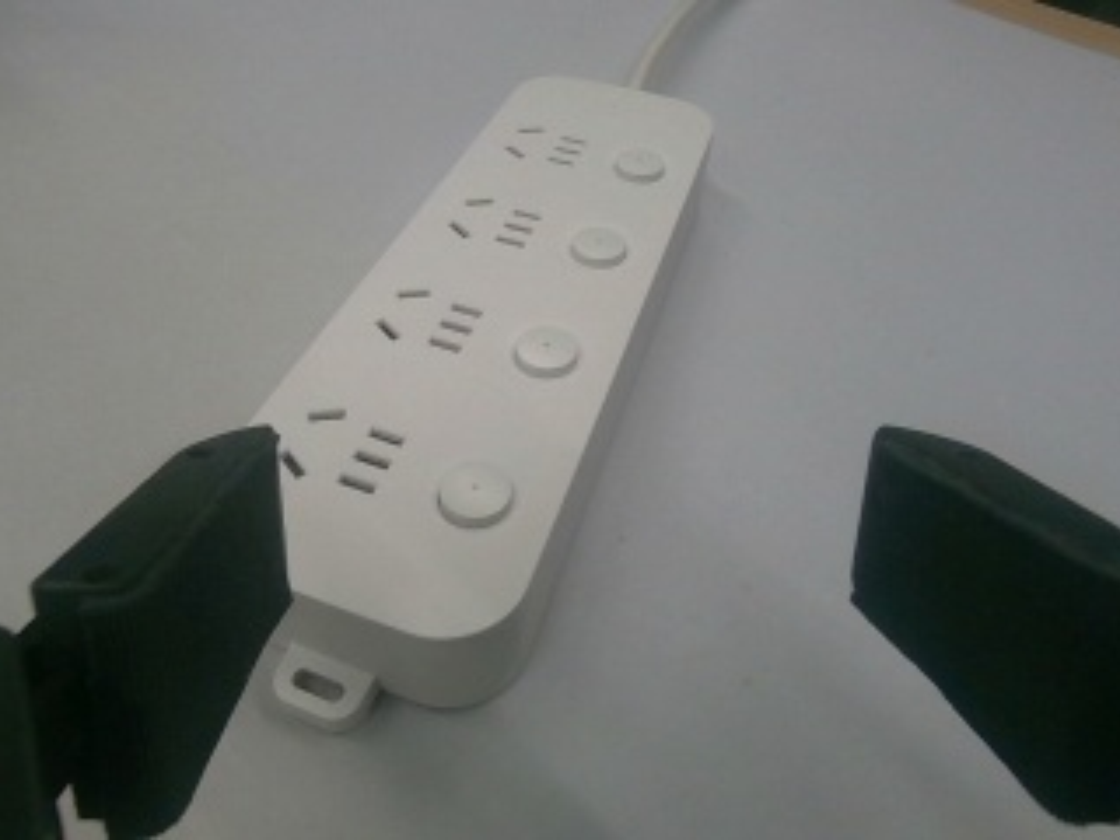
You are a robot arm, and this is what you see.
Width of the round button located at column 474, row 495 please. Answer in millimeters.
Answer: 14 millimeters.
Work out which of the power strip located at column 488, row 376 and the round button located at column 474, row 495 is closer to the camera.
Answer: The round button.
